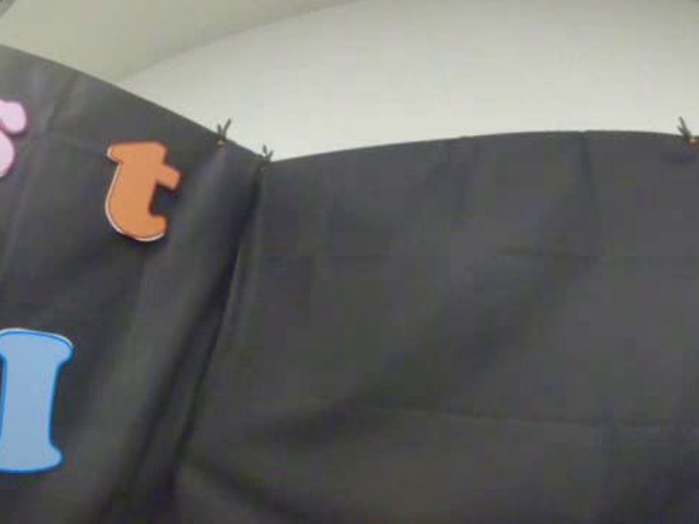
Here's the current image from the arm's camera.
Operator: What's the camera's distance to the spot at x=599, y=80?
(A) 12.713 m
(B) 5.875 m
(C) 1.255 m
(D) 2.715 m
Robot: C
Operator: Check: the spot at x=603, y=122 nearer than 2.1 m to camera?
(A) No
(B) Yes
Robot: B
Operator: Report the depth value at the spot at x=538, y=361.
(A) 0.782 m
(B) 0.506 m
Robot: A
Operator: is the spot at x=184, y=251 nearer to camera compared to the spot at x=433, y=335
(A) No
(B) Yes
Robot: A
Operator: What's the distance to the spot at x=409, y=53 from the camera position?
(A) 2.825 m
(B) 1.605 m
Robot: B
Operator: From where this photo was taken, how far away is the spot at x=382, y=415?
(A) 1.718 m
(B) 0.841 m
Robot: B
